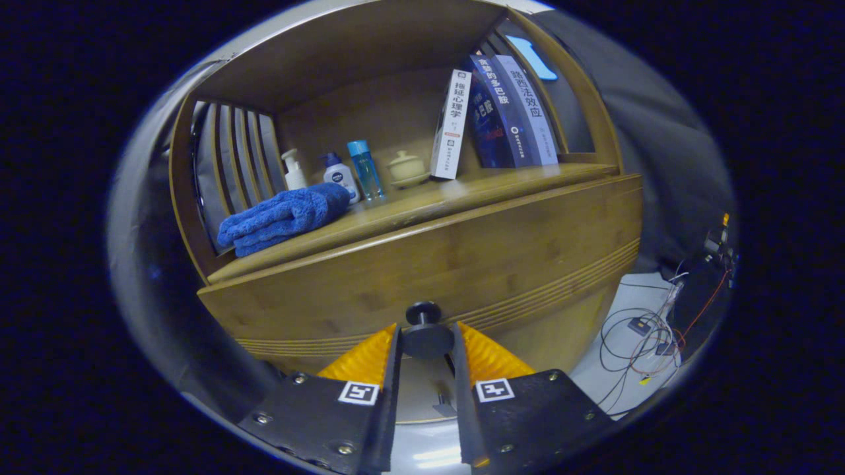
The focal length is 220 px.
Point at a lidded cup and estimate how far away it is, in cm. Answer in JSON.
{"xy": [406, 169], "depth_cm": 37.6}
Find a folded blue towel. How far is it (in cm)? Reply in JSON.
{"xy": [284, 216], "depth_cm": 20.1}
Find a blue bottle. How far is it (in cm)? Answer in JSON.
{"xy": [365, 169], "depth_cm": 39.1}
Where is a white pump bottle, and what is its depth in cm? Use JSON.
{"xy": [293, 171], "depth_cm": 37.5}
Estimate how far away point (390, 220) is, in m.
0.16
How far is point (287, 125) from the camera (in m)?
0.39
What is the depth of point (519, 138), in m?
0.27
